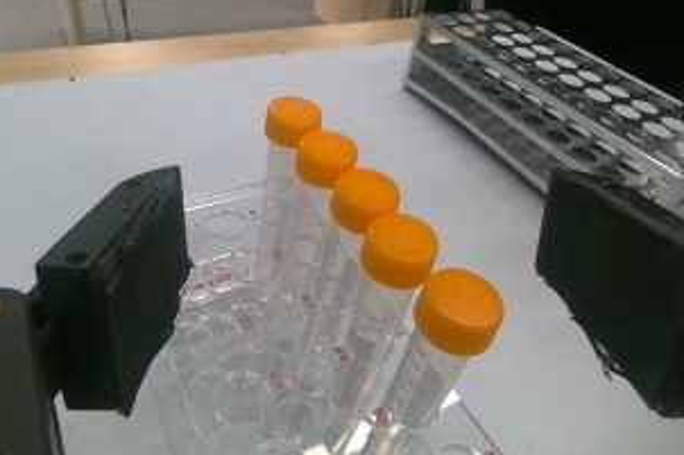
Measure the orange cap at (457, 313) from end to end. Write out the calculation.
True size ≈ 2.2 cm
Endpoints: (441, 347), (477, 274)
Size in pixels = √((477 - 441)² + (347 - 274)²) = 81 px
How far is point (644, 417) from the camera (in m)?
0.240
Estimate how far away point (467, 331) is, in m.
0.118
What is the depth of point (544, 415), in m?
0.234
